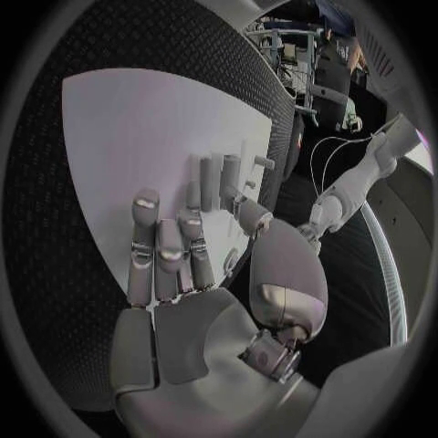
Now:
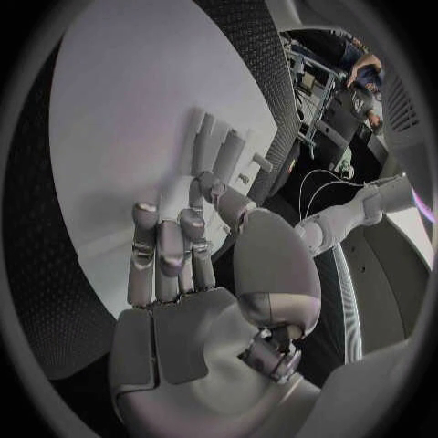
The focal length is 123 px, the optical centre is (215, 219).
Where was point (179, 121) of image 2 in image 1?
[183, 172]
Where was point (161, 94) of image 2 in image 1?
[163, 161]
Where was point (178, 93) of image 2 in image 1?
[175, 152]
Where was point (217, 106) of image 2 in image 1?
[210, 141]
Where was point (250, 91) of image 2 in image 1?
[235, 109]
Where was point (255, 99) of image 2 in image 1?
[241, 113]
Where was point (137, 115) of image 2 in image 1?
[150, 185]
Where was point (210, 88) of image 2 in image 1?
[199, 131]
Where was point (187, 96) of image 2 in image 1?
[183, 150]
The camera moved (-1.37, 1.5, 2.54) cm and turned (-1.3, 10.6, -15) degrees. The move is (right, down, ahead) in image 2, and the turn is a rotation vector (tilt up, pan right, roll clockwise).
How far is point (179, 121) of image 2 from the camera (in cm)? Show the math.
Match in image 1: (183, 172)
Lens distortion: too large to triangulate
Estimated depth ≈ 9.2 cm
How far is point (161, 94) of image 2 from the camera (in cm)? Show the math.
Match in image 1: (163, 161)
Lens distortion: too large to triangulate
Estimated depth ≈ 6.8 cm
